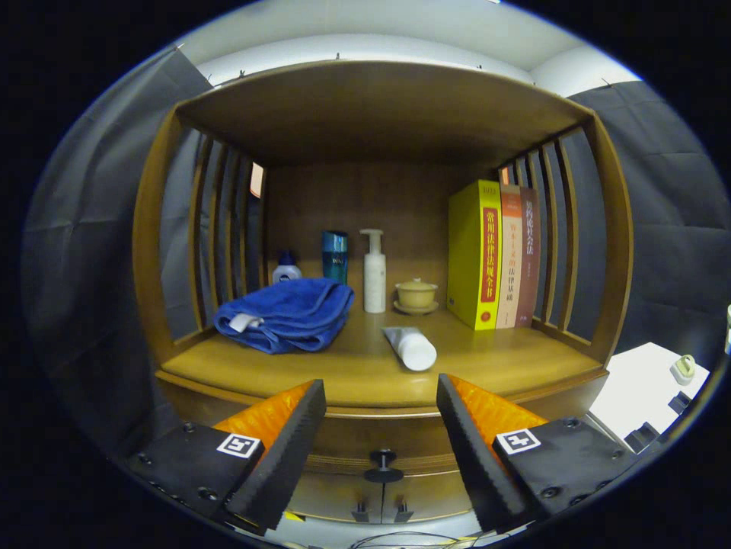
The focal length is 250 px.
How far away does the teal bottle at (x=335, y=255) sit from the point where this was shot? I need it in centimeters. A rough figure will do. 49cm.
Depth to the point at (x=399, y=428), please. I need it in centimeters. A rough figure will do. 18cm.
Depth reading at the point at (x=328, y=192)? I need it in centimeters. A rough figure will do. 52cm.
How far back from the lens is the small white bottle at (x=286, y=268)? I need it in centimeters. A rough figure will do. 51cm.
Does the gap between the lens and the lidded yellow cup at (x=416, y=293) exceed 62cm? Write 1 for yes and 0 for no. 0
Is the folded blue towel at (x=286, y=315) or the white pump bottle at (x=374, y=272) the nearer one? The folded blue towel.
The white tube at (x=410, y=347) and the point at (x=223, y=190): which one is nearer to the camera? The white tube at (x=410, y=347).
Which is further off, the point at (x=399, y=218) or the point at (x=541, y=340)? The point at (x=399, y=218).
